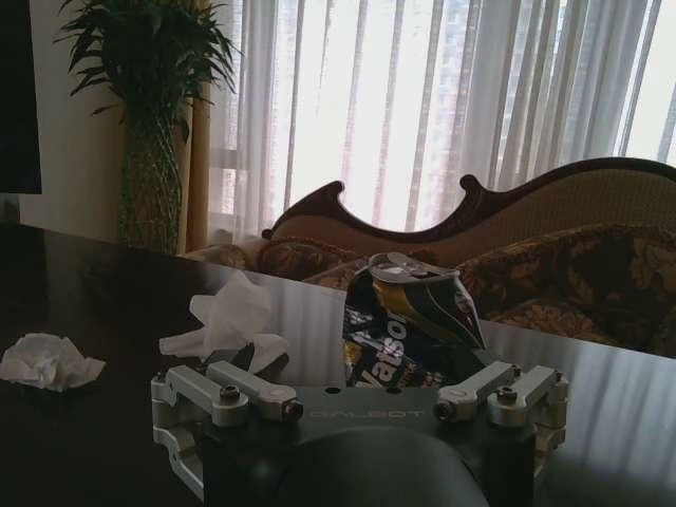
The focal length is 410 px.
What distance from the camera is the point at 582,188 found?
1.413m

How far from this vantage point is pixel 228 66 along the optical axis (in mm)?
2043

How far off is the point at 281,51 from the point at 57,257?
220.5 centimetres

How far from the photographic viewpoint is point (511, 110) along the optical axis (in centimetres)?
201.7

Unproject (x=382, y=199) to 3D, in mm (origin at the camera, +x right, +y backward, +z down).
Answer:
(269, -2319, -322)

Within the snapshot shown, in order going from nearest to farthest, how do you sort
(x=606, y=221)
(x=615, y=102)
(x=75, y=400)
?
(x=75, y=400) → (x=606, y=221) → (x=615, y=102)

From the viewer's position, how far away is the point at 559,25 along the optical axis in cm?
190.4

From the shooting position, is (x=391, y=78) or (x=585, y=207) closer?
(x=585, y=207)

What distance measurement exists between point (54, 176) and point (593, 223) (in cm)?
268.2

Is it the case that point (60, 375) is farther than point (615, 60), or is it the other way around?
point (615, 60)

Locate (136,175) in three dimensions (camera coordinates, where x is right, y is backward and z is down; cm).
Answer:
(-96.9, -201.0, -39.6)

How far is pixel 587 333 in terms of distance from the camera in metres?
1.101

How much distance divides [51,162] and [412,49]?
2.090 metres

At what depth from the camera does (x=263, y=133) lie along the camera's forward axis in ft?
8.286

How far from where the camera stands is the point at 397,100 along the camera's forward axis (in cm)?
220.1

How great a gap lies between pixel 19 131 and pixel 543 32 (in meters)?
2.528

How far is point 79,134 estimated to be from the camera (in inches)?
96.17
